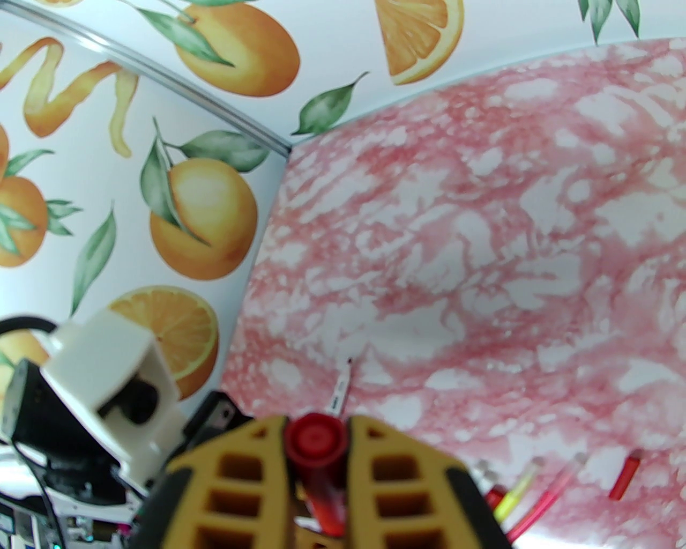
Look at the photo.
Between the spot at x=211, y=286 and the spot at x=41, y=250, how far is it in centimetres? approximately 40.4 cm
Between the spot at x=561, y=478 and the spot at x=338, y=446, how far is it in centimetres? approximately 28.4 cm
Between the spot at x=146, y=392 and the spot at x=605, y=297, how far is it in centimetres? approximately 34.9 cm
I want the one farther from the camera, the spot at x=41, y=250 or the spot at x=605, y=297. the spot at x=41, y=250
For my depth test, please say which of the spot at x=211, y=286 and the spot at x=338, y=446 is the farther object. the spot at x=211, y=286
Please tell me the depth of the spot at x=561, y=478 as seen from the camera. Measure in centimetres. approximately 20.3 cm
